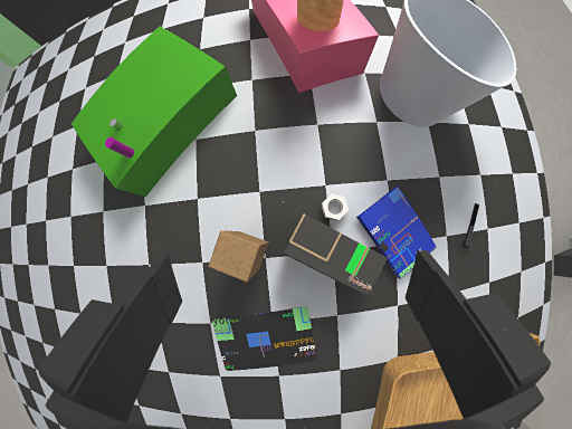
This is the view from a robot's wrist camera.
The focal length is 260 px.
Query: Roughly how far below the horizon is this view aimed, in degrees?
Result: 85
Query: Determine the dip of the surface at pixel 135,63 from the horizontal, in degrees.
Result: 0
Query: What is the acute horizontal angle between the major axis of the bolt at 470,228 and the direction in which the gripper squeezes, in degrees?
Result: 66
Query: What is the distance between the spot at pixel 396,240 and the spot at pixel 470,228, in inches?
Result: 3.4
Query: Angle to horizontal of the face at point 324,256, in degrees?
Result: 0
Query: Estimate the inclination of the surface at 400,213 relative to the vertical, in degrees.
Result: 90
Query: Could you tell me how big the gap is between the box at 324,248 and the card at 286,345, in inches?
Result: 1.4
